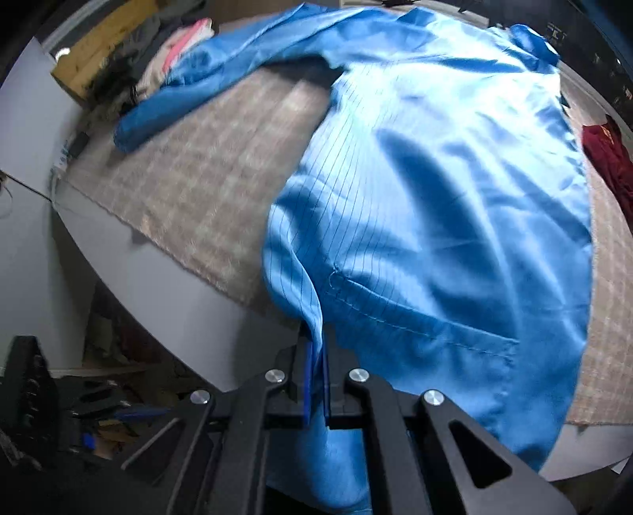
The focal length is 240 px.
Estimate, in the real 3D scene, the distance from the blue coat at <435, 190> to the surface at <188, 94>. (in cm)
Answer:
32.8
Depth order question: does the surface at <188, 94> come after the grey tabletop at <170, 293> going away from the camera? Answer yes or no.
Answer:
yes
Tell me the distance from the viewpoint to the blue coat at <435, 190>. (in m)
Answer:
0.159
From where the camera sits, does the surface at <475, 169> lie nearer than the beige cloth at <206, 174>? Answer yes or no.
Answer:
yes
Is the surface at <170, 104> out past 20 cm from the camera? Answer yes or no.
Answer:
yes
